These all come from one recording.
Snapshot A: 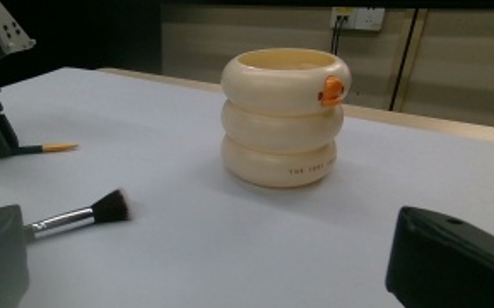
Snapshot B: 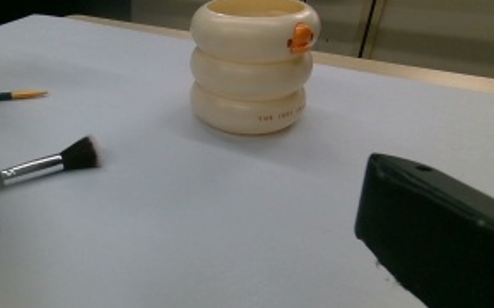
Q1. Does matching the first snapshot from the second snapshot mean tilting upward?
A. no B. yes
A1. B.

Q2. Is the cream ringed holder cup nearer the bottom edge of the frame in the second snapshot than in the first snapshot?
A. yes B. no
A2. B.

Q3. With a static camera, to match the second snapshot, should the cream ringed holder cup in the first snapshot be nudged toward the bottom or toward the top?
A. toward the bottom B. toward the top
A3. B.

